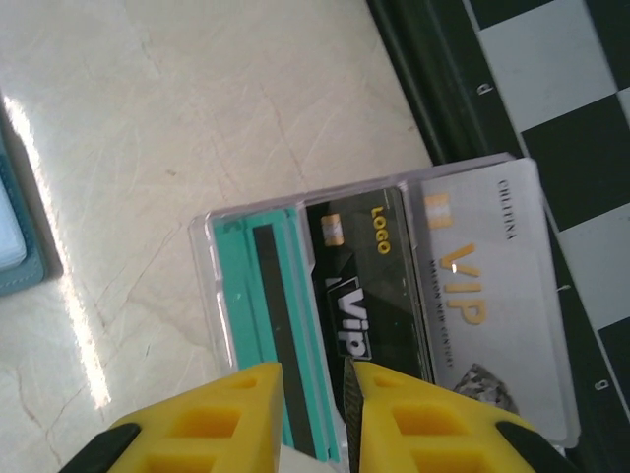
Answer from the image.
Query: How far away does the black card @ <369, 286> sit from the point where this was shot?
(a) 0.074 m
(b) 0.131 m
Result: b
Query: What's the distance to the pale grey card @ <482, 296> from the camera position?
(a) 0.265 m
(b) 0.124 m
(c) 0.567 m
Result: b
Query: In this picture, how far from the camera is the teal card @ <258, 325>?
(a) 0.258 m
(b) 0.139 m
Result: b
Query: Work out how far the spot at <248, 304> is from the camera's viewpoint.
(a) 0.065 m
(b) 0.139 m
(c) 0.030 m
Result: b
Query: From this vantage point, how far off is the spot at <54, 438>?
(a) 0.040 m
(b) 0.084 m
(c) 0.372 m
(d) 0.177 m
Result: d
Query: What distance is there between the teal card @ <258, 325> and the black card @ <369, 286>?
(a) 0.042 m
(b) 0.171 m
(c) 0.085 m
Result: a
